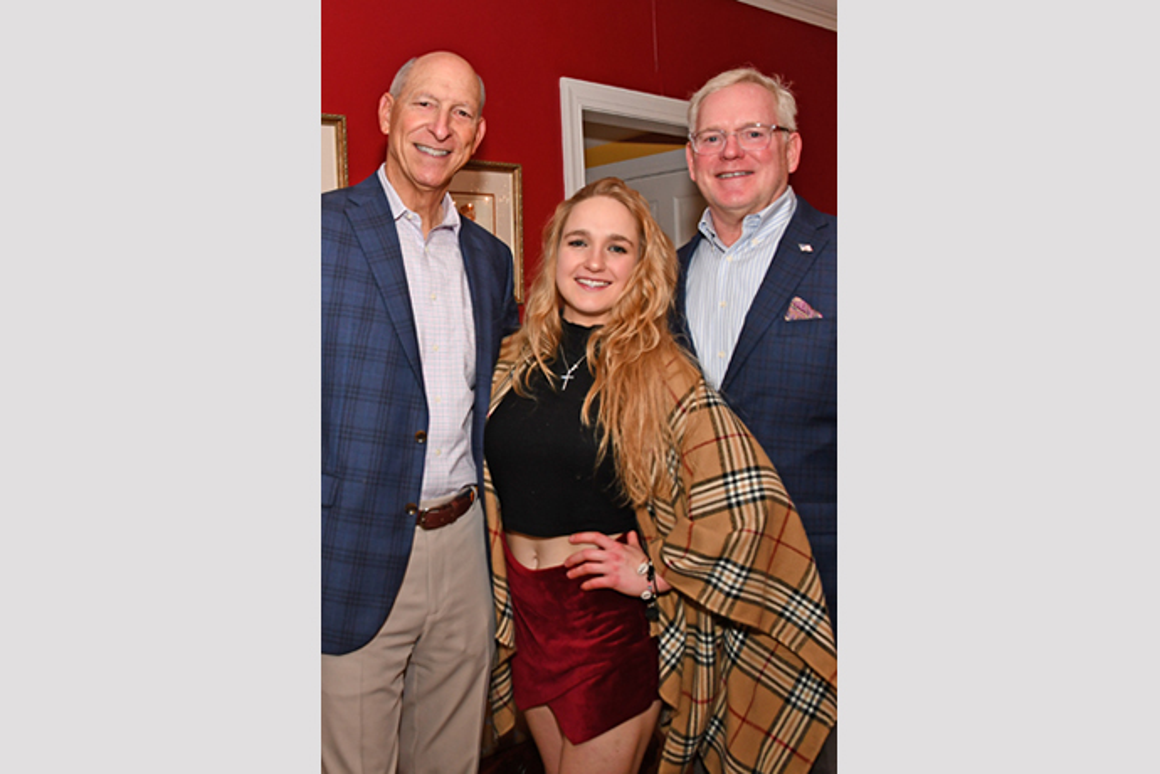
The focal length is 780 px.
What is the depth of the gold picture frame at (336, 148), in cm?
224.6
